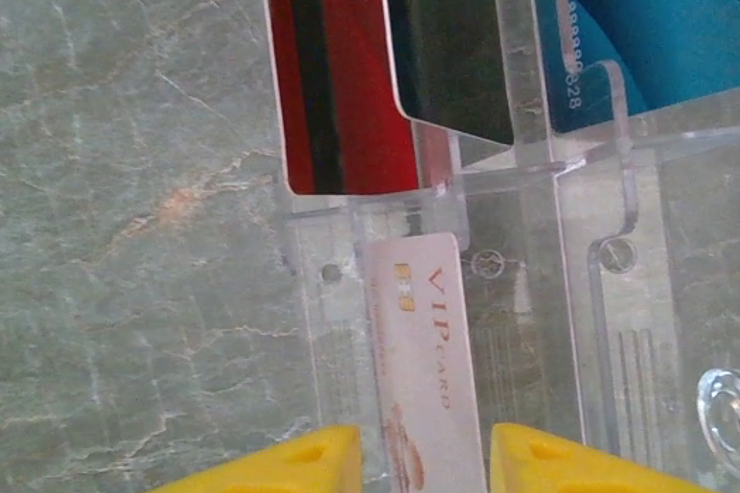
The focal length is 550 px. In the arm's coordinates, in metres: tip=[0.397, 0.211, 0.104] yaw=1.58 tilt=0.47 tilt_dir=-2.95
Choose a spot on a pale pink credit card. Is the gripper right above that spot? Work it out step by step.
Pale pink credit card: at (413, 274)
Spot straight below the gripper: (449, 351)
Gap right in the picture ≈ -0.005 m
Gap up in the picture ≈ 0.028 m
Picture right, in the arm's axes = (cos(yaw), sin(yaw)) = (cos(1.58), sin(1.58)) = (-0.009, 1.000)
Picture up, in the arm's axes = (-sin(yaw), cos(yaw)) = (-1.000, -0.009)
Move = gap right * picture right + gap up * picture up = -0.005 * (-0.009, 1.000) + 0.028 * (-1.000, -0.009) = (-0.028, -0.005) m
New position = tip + move = (0.397, 0.211) + (-0.028, -0.005) = (0.369, 0.206) m
Distance to move = sqrt((-0.028)^2 + (-0.005)^2) = 0.028 m
Lined up (within 0.02 m)? 0.028 >= 0.02, so no
